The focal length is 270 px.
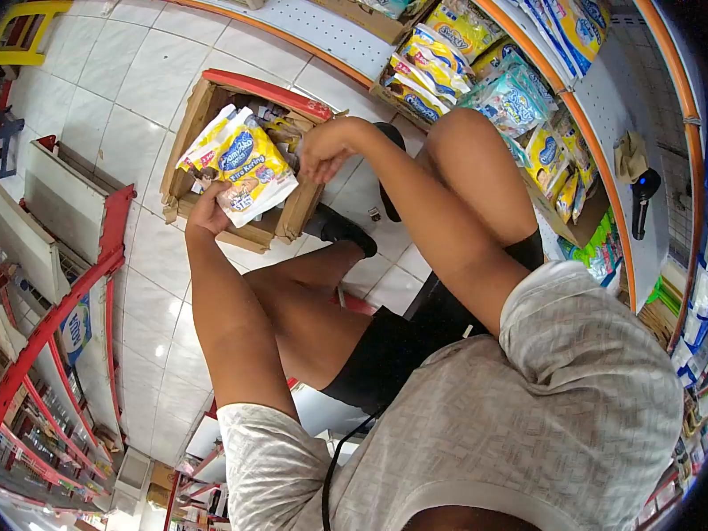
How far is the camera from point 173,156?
40.4cm

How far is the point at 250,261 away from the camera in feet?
2.856

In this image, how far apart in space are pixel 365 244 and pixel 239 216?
392mm

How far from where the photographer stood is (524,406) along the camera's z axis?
15.1cm

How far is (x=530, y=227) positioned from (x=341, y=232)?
55.2 centimetres

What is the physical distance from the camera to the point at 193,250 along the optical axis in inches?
15.25

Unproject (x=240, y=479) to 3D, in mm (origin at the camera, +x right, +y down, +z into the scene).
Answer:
(-100, 200, 176)

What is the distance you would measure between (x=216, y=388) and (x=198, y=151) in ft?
1.296

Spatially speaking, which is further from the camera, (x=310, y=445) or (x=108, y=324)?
(x=108, y=324)

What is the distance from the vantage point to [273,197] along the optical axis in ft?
1.471

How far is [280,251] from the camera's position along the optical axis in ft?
2.955

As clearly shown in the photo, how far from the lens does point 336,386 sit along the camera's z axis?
17.13 inches

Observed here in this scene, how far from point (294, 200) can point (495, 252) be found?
38.3cm

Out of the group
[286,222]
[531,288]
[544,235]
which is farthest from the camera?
[544,235]

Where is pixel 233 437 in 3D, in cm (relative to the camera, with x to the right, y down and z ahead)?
(-11.1, 16.5, 20.2)

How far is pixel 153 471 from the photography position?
1.890m

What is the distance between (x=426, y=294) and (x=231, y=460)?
0.430 meters

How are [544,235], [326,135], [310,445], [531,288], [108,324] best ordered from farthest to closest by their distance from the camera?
[108,324]
[544,235]
[326,135]
[310,445]
[531,288]

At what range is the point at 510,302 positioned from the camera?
21.8cm

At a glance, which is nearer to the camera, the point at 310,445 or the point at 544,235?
the point at 310,445

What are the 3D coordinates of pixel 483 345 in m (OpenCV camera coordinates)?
(0.138, 0.083, 0.254)

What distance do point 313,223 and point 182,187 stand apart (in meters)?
0.414

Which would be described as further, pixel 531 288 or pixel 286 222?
pixel 286 222
